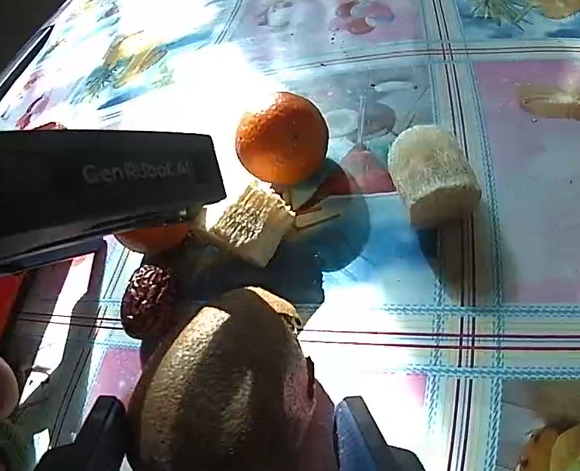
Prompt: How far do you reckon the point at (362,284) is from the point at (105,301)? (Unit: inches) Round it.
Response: 4

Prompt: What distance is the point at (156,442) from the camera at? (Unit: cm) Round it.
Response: 10

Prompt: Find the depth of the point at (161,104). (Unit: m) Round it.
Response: 0.27

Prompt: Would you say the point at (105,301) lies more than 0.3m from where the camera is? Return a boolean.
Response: false

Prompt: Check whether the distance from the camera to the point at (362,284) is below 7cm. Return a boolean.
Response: false

